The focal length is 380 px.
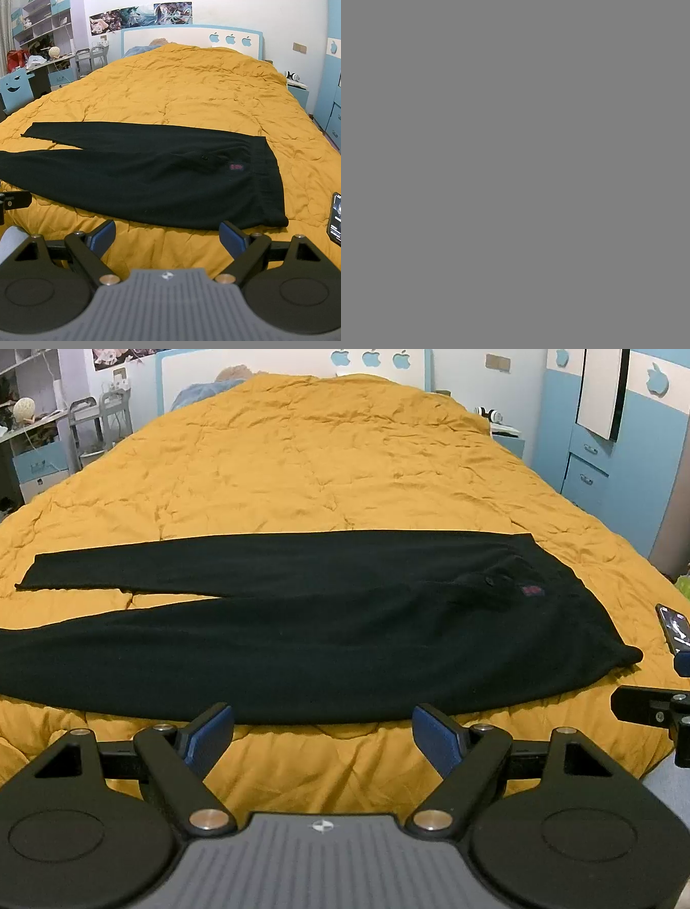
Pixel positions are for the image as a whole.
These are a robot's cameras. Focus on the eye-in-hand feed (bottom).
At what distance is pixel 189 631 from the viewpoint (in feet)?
1.25

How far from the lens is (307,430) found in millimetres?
1204

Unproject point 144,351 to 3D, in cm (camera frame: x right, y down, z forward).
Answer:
(-107.5, -152.2, 145.5)

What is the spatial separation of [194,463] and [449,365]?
5.337 ft

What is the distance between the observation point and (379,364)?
5.437ft

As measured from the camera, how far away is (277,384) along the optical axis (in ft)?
4.61

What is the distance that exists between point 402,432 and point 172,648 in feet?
3.81

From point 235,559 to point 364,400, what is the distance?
1.21 m

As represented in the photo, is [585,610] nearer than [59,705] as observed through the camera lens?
No

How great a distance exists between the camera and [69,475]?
4.862ft

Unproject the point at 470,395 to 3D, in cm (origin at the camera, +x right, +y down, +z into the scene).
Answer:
(74.5, -133.9, 181.6)

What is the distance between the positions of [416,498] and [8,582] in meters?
0.80

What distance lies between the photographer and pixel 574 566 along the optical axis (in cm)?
55.0

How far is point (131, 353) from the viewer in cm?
144.4

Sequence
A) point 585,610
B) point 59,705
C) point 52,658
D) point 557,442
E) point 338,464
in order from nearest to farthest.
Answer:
1. point 59,705
2. point 52,658
3. point 585,610
4. point 338,464
5. point 557,442

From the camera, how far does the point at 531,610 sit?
436 millimetres

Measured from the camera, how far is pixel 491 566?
511 mm

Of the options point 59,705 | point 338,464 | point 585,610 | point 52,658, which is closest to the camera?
point 59,705

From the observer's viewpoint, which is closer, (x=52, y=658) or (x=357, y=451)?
(x=52, y=658)

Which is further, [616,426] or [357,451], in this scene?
[616,426]

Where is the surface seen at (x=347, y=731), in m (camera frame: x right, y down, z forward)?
(0.003, 0.087, 0.316)

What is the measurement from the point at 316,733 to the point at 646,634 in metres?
0.48

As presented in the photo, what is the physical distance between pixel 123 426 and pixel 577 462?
2473mm
